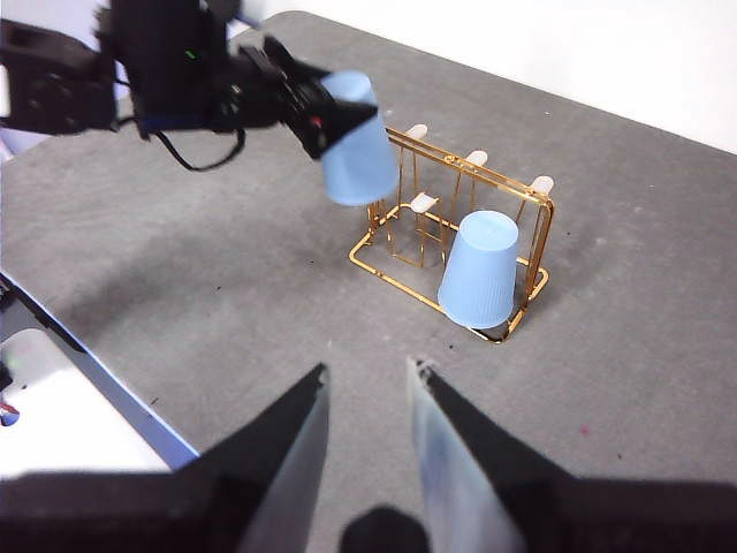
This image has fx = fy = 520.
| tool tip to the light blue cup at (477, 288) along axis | 0.362 m |
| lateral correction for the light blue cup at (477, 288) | right |
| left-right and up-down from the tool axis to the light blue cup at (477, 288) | 0.097 m to the right, 0.123 m down |
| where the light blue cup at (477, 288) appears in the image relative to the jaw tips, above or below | above |
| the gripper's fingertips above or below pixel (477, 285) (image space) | below |
